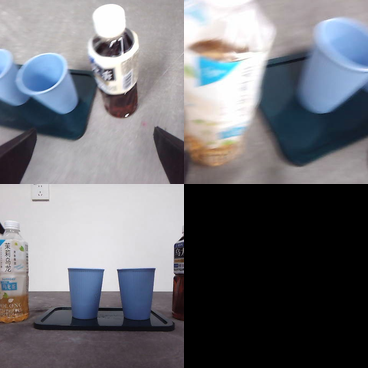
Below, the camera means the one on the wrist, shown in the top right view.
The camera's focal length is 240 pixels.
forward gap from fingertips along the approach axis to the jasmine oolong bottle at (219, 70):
3 centimetres
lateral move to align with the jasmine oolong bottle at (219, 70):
Left: 3 centimetres
